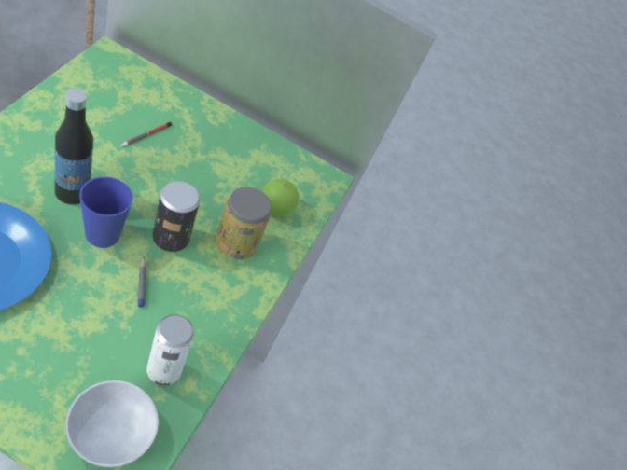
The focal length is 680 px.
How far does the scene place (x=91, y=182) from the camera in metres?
1.11

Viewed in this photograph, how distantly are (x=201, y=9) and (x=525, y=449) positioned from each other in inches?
67.15

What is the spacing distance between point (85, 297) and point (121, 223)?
0.13 meters

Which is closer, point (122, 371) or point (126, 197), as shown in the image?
point (122, 371)

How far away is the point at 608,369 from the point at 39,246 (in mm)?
2156

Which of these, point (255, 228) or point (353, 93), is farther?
point (353, 93)

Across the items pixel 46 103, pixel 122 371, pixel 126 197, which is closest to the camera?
pixel 122 371

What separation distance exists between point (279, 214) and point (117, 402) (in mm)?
463

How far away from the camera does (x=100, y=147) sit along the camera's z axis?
4.230 ft

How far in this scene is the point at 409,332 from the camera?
7.778 feet

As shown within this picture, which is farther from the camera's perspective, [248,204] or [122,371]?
[248,204]

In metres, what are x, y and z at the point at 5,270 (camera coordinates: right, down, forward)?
(-0.490, 0.057, 1.076)

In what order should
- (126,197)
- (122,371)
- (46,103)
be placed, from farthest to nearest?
1. (46,103)
2. (126,197)
3. (122,371)

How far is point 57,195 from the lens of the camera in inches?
46.69

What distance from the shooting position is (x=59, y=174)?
1140 millimetres

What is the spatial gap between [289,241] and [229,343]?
253 millimetres

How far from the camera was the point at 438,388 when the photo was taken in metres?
2.27

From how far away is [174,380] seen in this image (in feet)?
3.41

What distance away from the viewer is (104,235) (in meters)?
1.12

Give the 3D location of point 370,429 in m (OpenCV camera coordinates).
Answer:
(0.176, 0.599, 2.106)

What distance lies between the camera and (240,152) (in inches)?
54.77

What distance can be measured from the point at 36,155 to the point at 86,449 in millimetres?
562

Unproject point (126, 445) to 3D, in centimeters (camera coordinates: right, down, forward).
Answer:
(-26.8, 30.1, 97.2)
